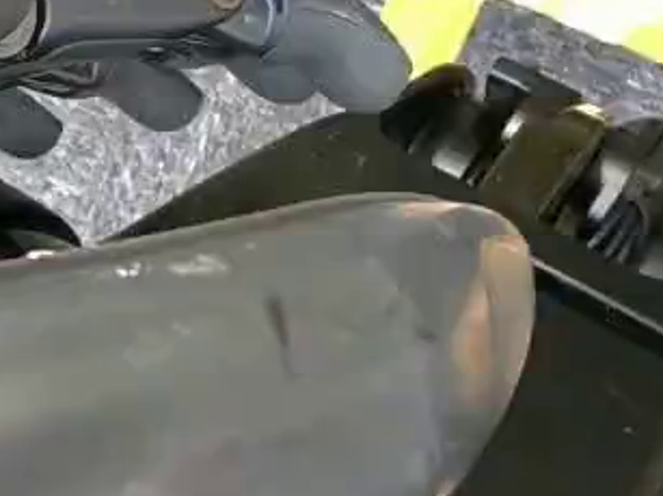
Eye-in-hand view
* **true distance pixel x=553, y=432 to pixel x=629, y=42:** 52 centimetres
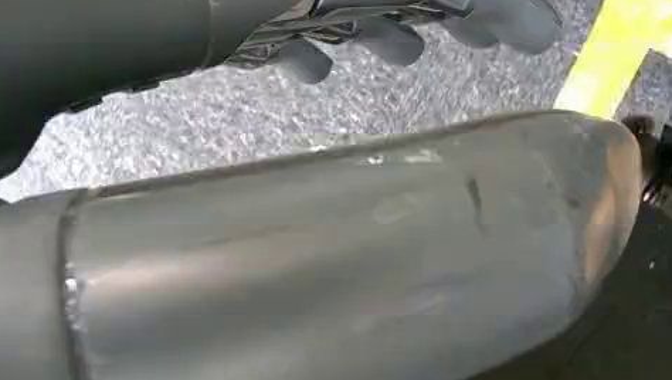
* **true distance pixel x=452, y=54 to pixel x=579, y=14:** 15 centimetres
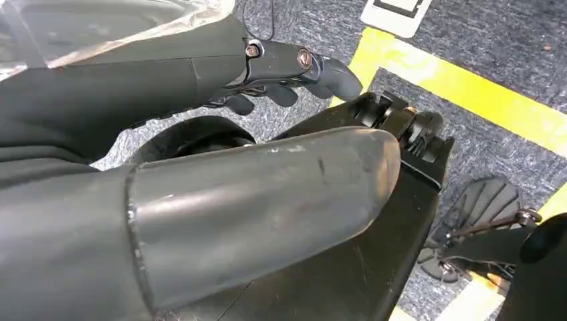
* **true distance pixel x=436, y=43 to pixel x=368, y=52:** 13 centimetres
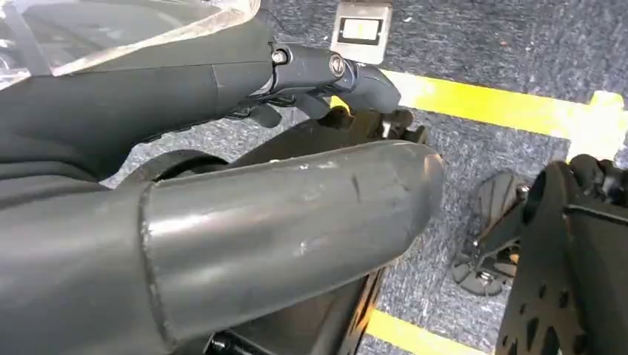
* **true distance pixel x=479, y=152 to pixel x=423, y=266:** 25 centimetres
